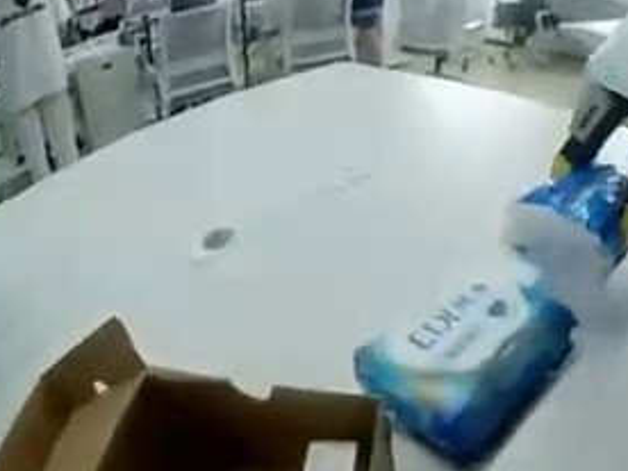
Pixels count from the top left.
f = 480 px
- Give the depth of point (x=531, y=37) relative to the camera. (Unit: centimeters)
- 398.9 cm from the camera.
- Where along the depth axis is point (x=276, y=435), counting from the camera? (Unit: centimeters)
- The camera is 27.4 cm from point (x=276, y=435).
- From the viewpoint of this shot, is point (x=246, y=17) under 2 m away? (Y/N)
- N
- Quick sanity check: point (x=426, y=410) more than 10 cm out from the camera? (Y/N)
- Y
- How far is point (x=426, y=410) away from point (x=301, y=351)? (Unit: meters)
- My estimate is 0.146 m.
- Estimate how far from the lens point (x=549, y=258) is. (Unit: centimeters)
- Somewhere near 34.4 cm.
